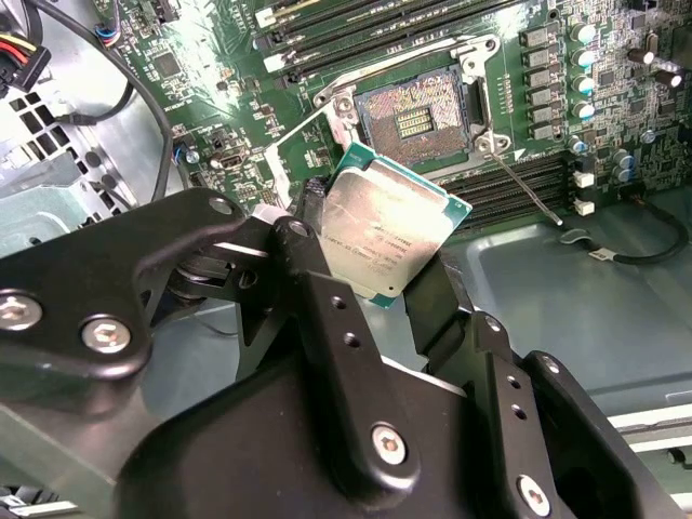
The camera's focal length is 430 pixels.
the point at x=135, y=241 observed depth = 8 centimeters
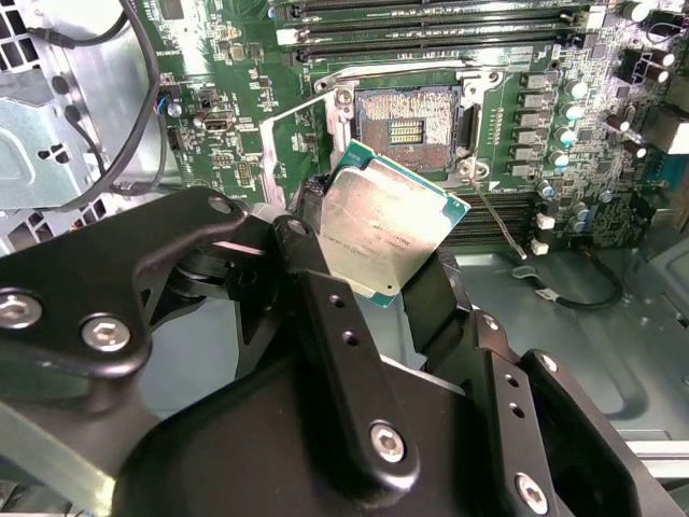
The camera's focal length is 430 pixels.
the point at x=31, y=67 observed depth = 23 centimeters
